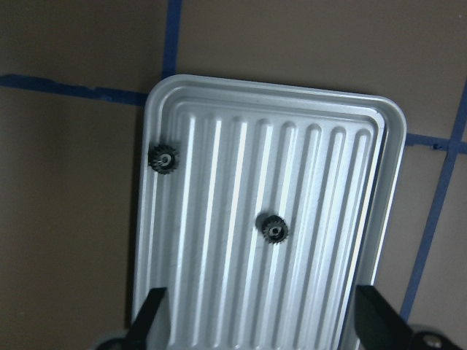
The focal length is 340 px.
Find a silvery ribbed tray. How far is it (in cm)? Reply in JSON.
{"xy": [185, 98], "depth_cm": 25.7}
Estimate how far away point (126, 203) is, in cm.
27.6
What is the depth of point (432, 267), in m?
0.308
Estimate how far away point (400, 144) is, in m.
0.271
